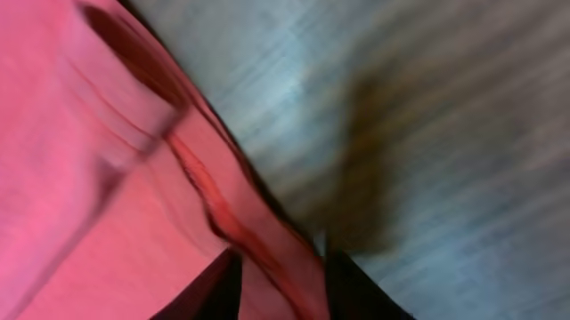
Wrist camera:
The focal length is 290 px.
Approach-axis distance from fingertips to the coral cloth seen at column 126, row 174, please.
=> 2.5 cm
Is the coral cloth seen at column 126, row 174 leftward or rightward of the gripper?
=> Left
